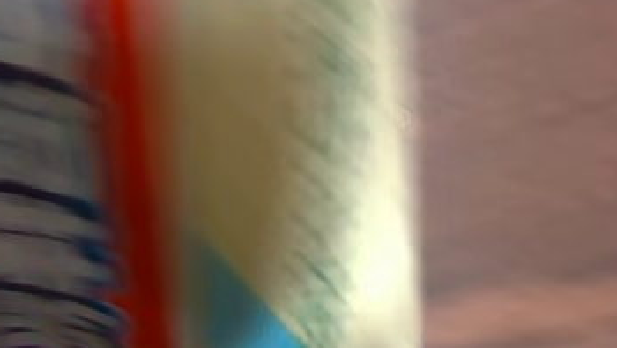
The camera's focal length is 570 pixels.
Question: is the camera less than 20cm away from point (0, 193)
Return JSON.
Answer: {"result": true}

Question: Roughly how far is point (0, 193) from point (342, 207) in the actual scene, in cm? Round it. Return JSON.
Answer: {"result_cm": 6}

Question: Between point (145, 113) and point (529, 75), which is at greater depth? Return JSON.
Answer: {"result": "point (529, 75)"}

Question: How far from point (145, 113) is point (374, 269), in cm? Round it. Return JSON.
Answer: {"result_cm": 5}

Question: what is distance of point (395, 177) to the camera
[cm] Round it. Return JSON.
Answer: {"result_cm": 11}

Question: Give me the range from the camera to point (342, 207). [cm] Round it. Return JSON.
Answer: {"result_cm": 10}

